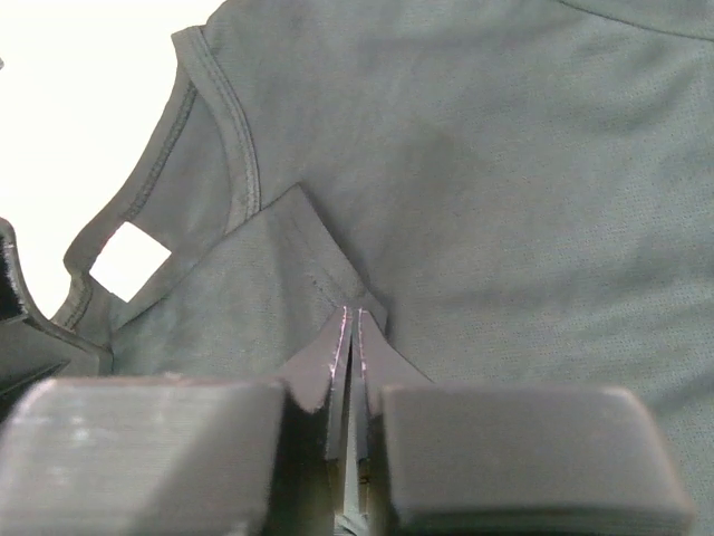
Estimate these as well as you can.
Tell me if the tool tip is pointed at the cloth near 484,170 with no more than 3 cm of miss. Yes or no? No
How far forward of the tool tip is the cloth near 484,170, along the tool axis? Around 6.5 cm
